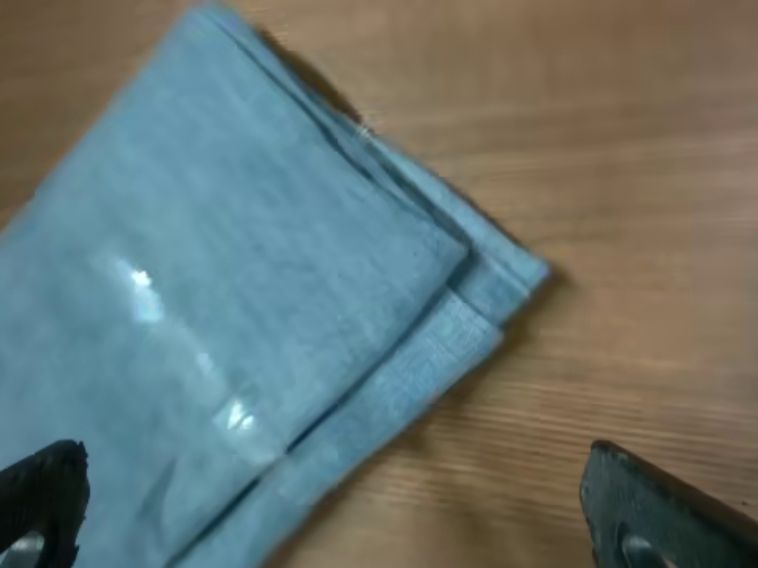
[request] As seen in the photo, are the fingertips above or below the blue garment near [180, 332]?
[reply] Below.
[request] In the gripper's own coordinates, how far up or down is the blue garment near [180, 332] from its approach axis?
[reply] 2.8cm down.
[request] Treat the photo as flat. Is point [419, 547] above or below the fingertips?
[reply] Below.
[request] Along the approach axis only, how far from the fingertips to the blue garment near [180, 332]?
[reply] 9.3cm.
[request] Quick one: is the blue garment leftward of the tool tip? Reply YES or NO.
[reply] YES.
